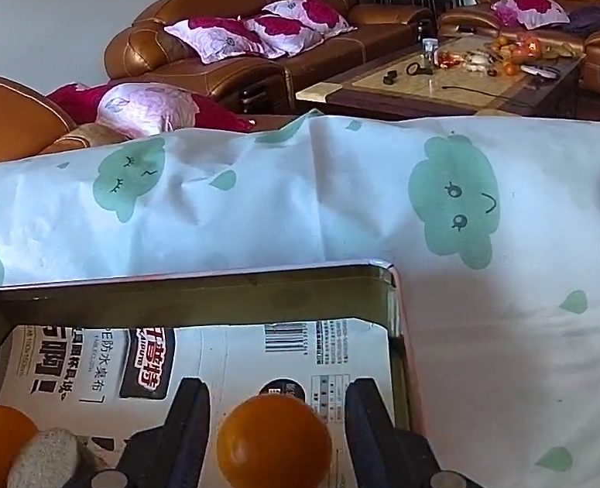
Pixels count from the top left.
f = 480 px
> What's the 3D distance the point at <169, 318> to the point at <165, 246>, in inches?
Somewhere around 1.9 inches.
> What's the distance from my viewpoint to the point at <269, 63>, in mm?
The point at <269, 63> sits about 2163 millimeters away.
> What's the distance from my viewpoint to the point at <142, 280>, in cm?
19.0 centimeters from the camera.
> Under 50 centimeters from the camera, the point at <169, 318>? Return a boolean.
True
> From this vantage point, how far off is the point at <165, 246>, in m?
0.239 meters from the camera.
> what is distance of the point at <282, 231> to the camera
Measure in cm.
It's about 23.0 centimeters away.
